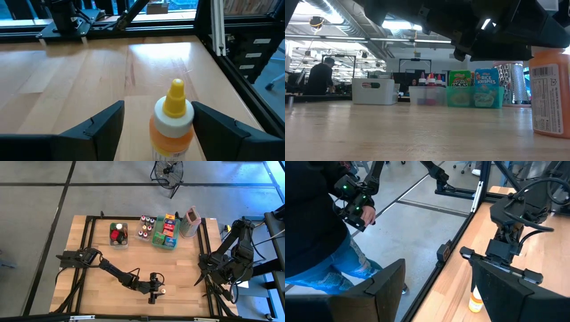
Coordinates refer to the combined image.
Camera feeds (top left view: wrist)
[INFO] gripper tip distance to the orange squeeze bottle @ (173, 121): 0.8 in
